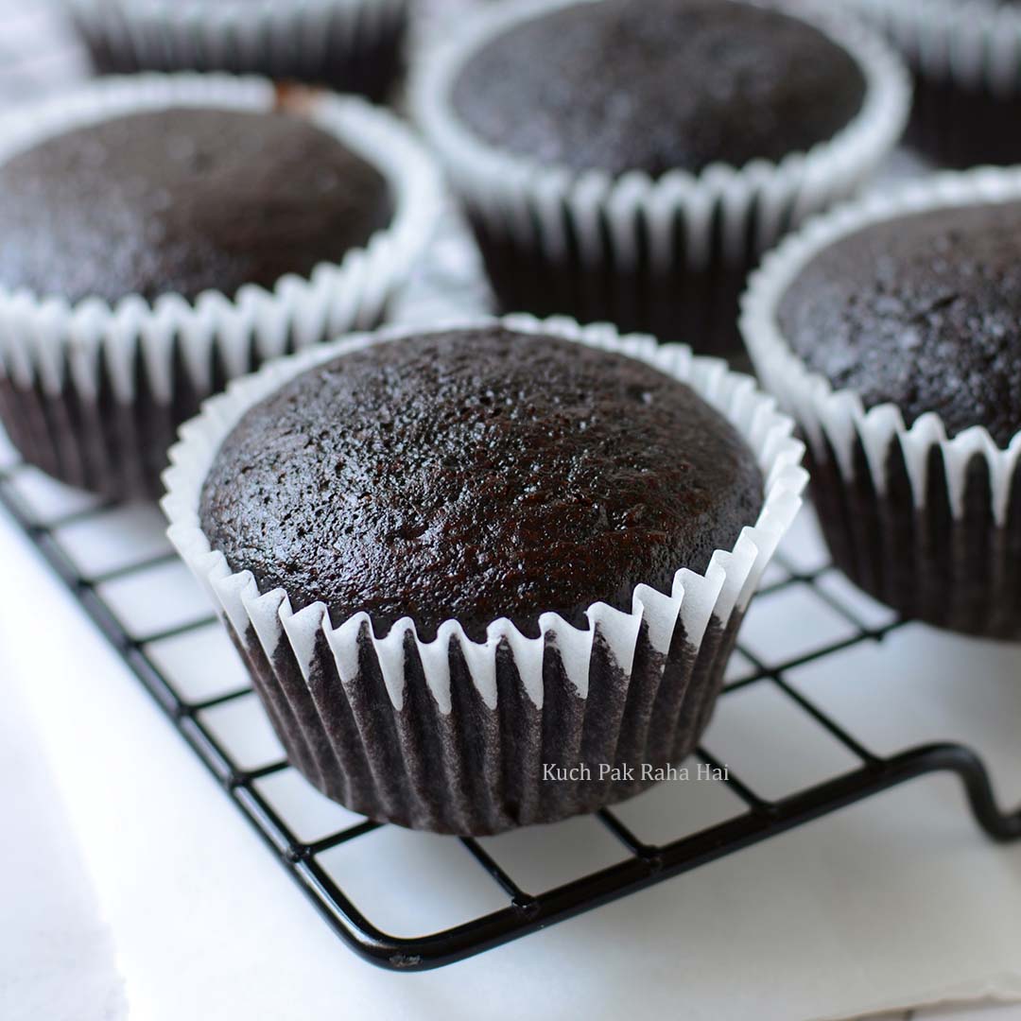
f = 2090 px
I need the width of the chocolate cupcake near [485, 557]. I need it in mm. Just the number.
66
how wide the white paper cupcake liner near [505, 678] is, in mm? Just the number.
57
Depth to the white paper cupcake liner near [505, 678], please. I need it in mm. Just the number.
227
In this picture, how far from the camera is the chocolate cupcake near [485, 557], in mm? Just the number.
228
